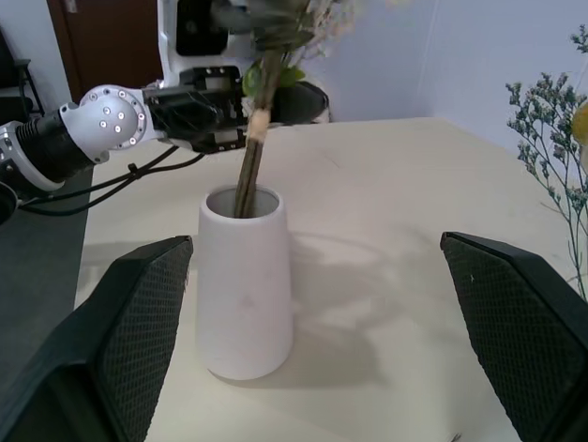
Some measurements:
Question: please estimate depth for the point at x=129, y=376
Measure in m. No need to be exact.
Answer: approx. 0.06 meters

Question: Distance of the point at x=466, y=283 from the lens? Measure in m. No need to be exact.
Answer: approx. 0.09 meters

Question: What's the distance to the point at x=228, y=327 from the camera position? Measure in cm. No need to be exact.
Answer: approx. 25 centimeters

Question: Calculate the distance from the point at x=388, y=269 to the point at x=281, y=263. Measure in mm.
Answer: approx. 203 millimeters

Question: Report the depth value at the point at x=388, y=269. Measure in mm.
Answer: approx. 413 millimeters

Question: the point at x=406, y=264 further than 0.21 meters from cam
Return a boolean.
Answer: true

